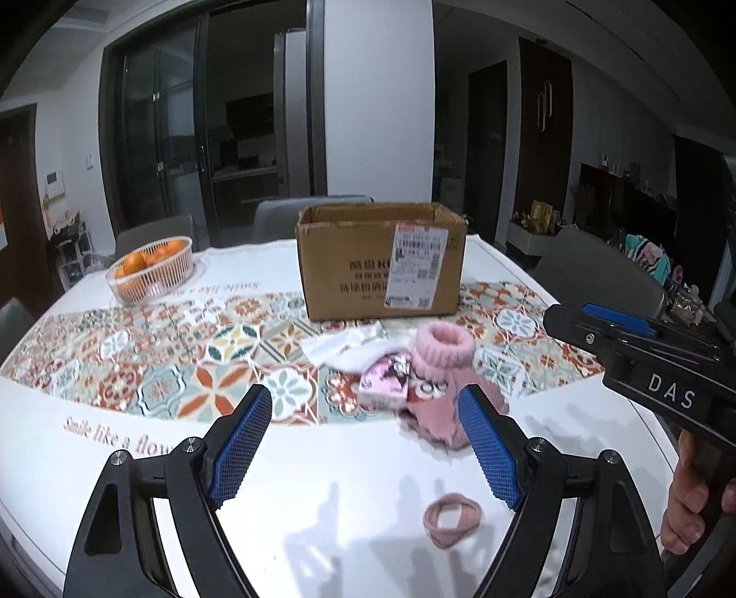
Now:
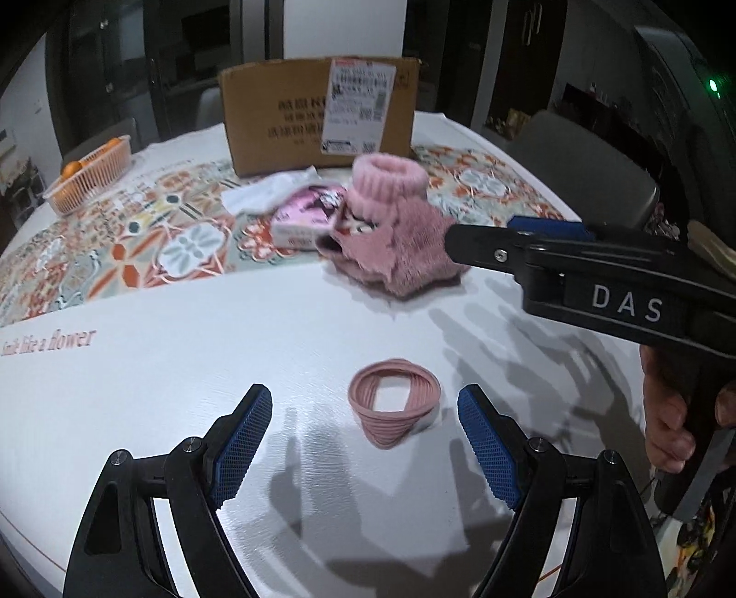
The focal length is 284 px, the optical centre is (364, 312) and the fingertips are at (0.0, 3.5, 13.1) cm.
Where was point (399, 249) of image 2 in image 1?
[457, 419]
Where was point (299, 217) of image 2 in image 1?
[380, 385]
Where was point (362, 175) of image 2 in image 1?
[426, 346]
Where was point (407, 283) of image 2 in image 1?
[462, 441]
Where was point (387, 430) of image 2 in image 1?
[446, 539]
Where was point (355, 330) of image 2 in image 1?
[424, 474]
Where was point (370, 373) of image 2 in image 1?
[436, 505]
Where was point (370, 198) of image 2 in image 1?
[432, 365]
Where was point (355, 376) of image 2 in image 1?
[427, 508]
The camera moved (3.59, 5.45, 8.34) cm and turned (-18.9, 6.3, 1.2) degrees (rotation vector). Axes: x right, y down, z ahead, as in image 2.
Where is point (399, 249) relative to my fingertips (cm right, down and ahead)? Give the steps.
Same point in image 1: (457, 419)
Lens distortion: too large to triangulate
Depth by eye ≈ 17.8 cm
Right of the camera ≈ 2.2 cm
Down from the camera ≈ -4.1 cm
From the fingertips = (right, down, depth) - fingertips = (2.2, -4.1, 17.8) - (0.0, 3.5, 13.1) = (2.2, -7.6, 4.7) cm
If I closed now, would that point be between the fingertips? no
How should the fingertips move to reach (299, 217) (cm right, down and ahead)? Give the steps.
Same point in image 1: (380, 385)
Lens distortion: too large to triangulate
Depth by eye ≈ 21.3 cm
Right of the camera ≈ -5.2 cm
Down from the camera ≈ -7.6 cm
From the fingertips = (right, down, depth) - fingertips = (-5.2, -7.6, 21.3) - (0.0, 3.5, 13.1) = (-5.2, -11.1, 8.2) cm
If I closed now, would that point be between the fingertips? no
